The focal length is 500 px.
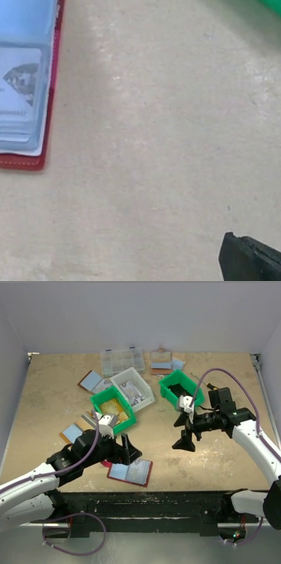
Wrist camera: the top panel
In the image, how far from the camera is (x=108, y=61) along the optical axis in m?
0.34

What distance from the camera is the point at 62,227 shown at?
0.31 m

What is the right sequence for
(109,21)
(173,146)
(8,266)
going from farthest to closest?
(109,21)
(173,146)
(8,266)

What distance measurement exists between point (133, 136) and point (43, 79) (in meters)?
0.07

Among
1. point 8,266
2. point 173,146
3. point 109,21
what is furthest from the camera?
point 109,21

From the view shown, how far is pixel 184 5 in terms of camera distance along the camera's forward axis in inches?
13.81

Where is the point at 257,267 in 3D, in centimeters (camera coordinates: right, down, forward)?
(2.8, 3.1, 12.2)

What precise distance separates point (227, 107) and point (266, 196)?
2.43 inches

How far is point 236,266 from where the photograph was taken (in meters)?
0.14

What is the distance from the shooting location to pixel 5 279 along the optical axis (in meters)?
0.30

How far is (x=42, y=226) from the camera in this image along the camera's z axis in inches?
12.11

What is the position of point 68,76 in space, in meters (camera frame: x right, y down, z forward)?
(-0.050, -0.044, 0.336)

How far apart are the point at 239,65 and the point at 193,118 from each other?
0.05 metres

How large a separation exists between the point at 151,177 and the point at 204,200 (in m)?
0.04

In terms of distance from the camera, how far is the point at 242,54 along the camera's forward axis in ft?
1.11

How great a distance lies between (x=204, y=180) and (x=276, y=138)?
0.05 meters

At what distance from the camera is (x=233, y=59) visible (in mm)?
339

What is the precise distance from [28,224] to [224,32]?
0.18 m

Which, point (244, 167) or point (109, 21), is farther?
point (109, 21)

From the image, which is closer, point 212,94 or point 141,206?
point 141,206

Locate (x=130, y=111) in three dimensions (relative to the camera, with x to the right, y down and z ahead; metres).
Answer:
(-0.008, -0.019, 0.329)

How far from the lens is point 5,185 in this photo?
12.40 inches
